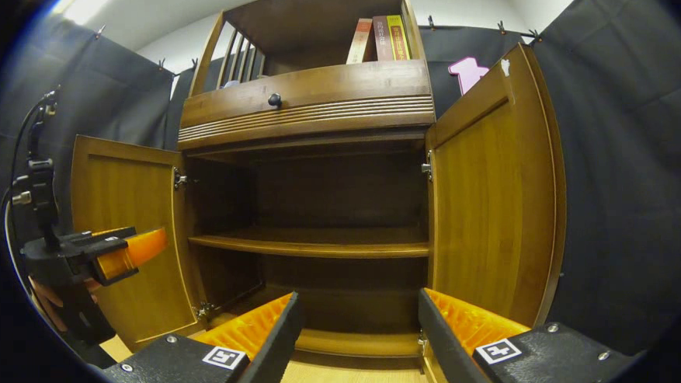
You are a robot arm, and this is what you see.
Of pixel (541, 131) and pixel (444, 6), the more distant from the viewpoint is pixel (444, 6).
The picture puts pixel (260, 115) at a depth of 46 centimeters.
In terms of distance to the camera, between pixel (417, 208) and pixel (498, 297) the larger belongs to pixel (417, 208).
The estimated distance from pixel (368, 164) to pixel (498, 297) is 65 centimeters.
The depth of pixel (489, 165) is 18 centimeters.
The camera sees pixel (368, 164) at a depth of 78 centimeters.
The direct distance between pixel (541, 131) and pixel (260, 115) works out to 47 centimeters.
